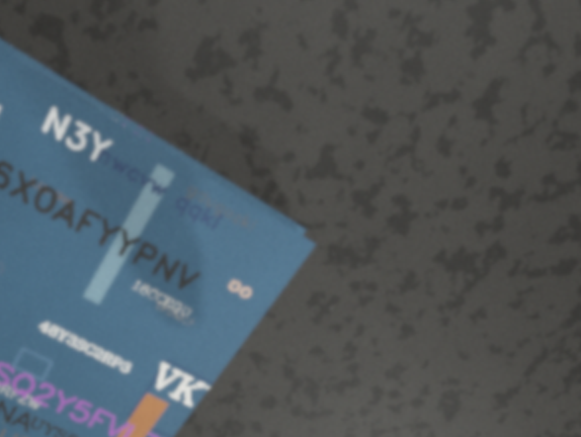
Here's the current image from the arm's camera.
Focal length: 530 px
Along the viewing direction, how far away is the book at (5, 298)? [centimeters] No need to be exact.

14

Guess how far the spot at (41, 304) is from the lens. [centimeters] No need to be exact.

14

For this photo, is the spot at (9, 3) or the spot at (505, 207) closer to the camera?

spot at (9, 3)

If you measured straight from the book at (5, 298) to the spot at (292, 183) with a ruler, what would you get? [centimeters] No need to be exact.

9

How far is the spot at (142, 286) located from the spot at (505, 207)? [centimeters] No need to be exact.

11

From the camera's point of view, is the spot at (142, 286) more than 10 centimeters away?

yep

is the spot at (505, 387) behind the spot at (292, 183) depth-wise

yep

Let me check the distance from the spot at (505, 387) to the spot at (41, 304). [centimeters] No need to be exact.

16

